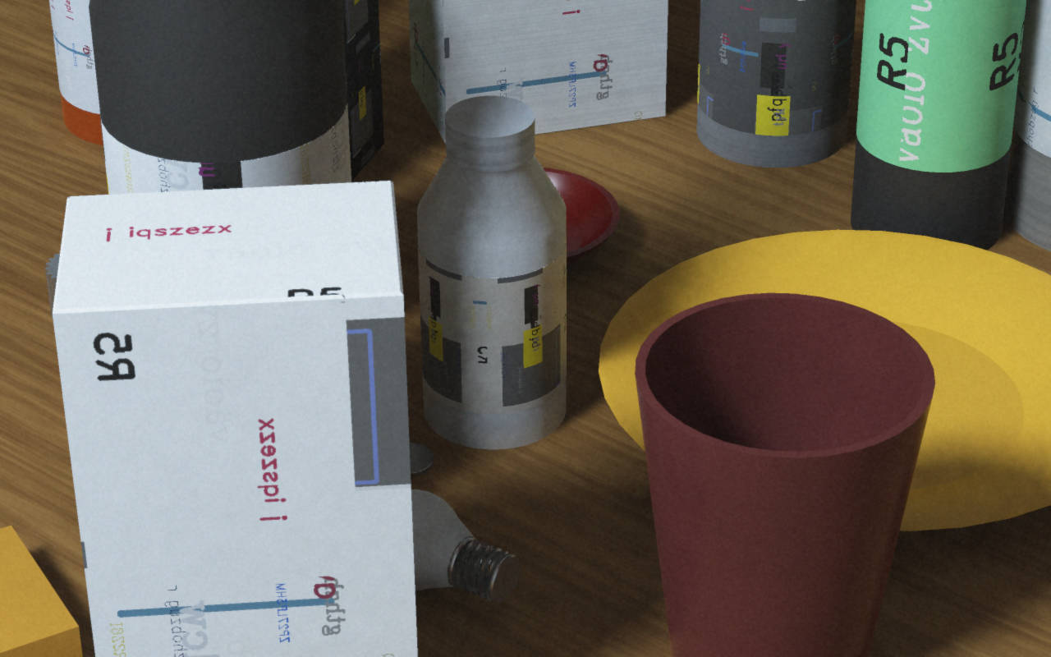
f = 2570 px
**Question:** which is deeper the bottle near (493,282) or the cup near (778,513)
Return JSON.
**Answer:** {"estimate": "bottle"}

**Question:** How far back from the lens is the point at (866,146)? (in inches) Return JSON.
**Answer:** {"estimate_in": 39}

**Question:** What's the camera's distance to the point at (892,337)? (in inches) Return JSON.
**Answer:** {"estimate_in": 30}

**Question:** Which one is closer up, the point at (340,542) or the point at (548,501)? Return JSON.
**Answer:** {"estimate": "point at (340,542)"}

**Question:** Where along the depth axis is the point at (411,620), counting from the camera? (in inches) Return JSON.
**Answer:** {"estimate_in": 29}

